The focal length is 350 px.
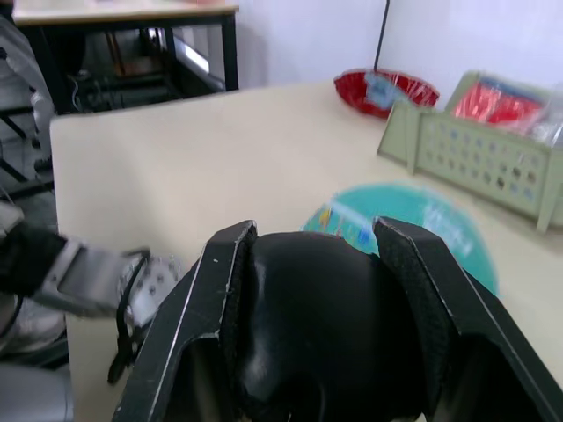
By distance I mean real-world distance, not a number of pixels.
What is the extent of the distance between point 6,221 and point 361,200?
289 mm

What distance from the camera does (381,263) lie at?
8.4cm

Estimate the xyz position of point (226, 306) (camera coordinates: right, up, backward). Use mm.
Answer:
(-10, -18, -62)

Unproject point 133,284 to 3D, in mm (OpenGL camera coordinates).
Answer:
(-126, -66, -291)

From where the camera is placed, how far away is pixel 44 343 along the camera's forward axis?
3.195 ft

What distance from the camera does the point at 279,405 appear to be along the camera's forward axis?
61 mm

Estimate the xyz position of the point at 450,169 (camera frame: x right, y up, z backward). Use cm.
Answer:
(27.5, 6.2, -54.4)

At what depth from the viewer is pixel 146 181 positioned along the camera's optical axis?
55.7 centimetres

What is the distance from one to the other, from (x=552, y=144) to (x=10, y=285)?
646 millimetres

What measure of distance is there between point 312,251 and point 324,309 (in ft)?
0.05

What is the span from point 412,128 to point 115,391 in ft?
1.75

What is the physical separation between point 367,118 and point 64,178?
61.0 cm

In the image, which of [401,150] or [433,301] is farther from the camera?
[401,150]

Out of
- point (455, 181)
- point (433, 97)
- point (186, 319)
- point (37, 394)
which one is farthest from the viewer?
point (433, 97)

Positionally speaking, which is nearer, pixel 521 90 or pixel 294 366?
pixel 294 366

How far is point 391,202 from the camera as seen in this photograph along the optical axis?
267 millimetres

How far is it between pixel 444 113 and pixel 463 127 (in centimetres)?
3.5

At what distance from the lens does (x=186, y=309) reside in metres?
0.06

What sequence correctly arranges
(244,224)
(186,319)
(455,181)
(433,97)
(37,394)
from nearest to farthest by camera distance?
(186,319), (244,224), (37,394), (455,181), (433,97)

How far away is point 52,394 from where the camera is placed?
1.430 feet

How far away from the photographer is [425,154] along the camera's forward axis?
1.847ft

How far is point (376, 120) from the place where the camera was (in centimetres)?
75.5
